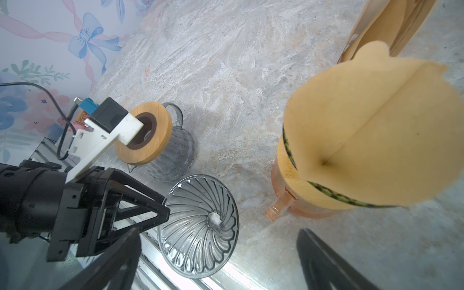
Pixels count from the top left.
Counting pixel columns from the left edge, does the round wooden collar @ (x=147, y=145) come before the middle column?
yes
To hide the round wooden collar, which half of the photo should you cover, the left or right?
left
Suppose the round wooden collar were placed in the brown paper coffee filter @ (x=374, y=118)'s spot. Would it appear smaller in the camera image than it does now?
no
